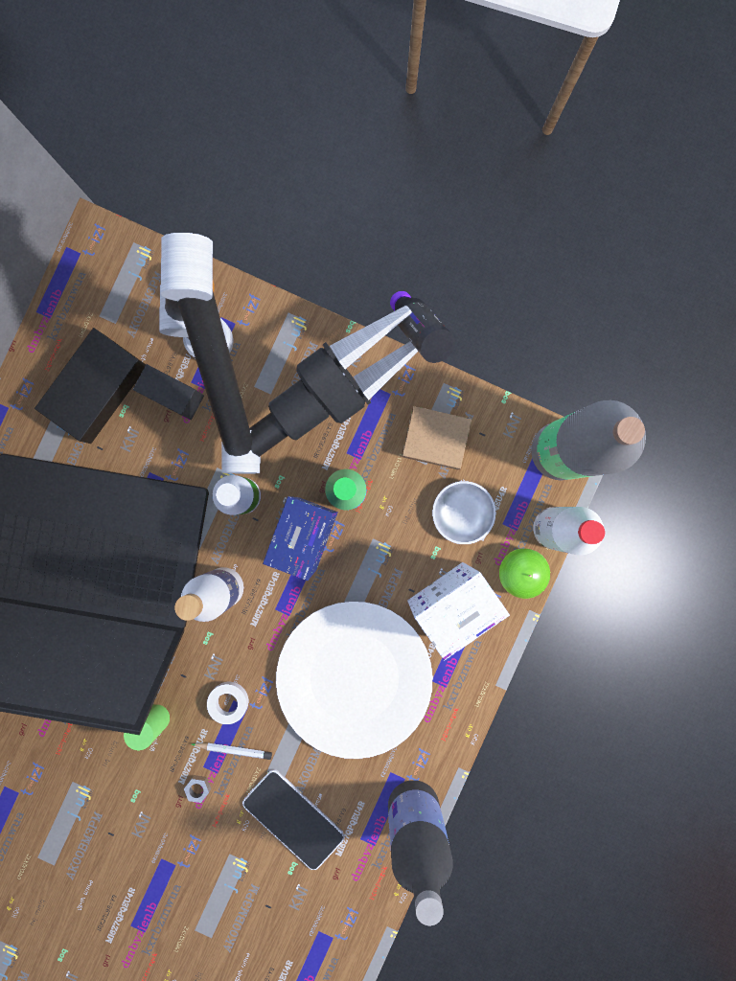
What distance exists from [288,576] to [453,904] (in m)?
1.34

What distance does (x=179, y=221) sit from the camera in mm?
2070

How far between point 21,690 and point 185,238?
2.033 ft

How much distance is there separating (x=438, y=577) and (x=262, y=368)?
40.8 centimetres

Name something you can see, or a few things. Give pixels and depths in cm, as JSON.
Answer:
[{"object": "laptop", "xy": [91, 589], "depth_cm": 114.4}]

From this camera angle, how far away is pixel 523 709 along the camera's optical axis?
204.3 cm

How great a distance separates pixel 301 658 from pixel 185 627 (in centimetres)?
17.9

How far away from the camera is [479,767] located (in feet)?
6.69

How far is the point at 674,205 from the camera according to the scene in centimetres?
207.1

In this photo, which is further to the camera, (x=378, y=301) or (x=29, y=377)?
(x=378, y=301)

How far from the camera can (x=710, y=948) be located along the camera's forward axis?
2030mm

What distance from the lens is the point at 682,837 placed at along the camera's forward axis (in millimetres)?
2036

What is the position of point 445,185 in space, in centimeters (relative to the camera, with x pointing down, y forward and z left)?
(-81.2, 207.2, -20.5)

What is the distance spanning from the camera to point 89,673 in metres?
1.05

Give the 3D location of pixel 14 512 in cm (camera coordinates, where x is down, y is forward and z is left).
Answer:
(3.2, 114.8, 52.1)

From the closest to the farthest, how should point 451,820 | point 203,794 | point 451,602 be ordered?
1. point 451,602
2. point 203,794
3. point 451,820

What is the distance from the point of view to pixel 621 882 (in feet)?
6.67

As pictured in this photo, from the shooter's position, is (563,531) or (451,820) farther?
(451,820)
